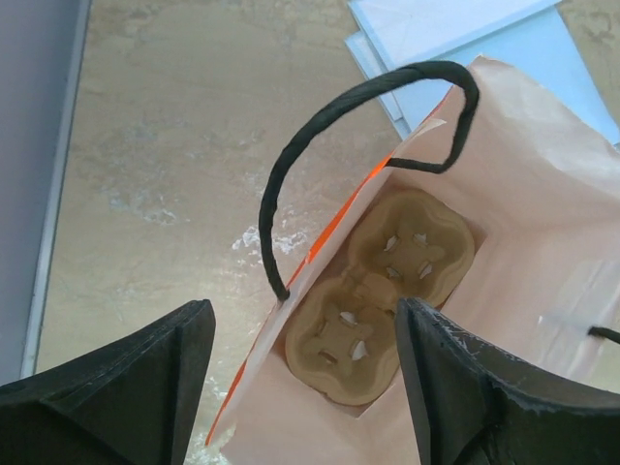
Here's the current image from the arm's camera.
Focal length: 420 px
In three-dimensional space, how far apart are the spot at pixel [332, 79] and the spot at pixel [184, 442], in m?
0.412 metres
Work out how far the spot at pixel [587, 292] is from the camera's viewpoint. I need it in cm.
The spot at pixel [587, 292] sits about 19.6 centimetres away.
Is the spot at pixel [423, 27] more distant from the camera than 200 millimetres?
yes
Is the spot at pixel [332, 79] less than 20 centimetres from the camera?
no
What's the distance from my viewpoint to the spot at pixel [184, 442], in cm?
It's 11.9 centimetres away.
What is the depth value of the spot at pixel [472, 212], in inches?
The camera is 14.6 inches from the spot at pixel [472, 212].
